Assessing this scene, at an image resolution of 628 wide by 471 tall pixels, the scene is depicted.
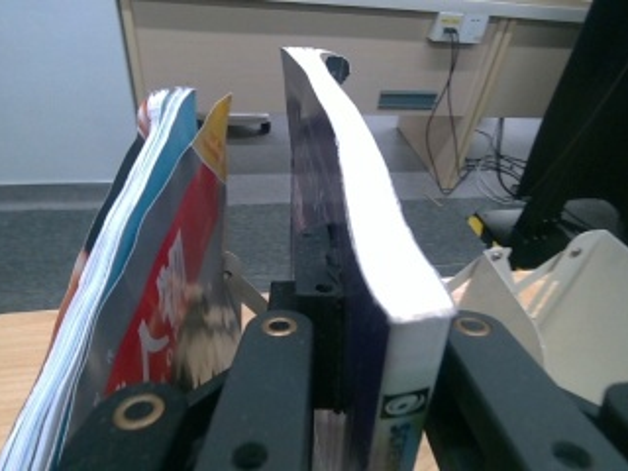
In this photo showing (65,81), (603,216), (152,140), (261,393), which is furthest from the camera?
(603,216)

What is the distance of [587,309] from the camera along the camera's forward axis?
0.35 m

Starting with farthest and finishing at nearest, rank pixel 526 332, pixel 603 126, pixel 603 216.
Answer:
pixel 603 216 > pixel 603 126 > pixel 526 332

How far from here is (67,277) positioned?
1.26m

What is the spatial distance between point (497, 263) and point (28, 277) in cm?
136.3

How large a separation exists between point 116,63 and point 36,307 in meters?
0.74

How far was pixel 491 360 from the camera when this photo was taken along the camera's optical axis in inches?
2.55

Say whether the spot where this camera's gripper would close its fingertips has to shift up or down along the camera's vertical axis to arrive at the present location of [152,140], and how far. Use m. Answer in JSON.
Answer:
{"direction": "up", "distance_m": 0.040}

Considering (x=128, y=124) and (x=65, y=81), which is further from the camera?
(x=128, y=124)

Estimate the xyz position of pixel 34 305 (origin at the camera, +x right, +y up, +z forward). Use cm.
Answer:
(-79.2, -19.7, 118.1)

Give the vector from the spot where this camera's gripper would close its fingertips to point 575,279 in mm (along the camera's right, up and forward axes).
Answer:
(209, -29, 240)

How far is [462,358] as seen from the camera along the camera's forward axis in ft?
0.21

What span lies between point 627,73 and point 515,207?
666mm

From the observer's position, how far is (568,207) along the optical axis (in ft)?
5.26

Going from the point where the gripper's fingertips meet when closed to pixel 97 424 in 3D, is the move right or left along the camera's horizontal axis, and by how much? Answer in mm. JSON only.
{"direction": "left", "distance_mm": 36}

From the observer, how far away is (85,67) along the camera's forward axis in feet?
4.04

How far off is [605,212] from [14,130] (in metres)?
2.04

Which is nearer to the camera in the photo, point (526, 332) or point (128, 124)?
point (526, 332)

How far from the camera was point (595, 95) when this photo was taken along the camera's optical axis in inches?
52.27

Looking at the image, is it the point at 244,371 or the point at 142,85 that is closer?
the point at 244,371

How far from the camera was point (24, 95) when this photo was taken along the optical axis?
1.25m

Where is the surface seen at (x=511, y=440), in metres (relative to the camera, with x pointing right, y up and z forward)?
(0.024, -0.025, 0.051)

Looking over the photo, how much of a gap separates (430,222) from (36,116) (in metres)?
1.40

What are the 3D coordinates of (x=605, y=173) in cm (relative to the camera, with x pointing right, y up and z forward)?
(99.0, 21.0, 145.9)

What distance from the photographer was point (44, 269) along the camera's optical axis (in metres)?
1.28

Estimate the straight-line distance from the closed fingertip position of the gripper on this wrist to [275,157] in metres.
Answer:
1.80

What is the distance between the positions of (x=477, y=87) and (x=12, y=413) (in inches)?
64.20
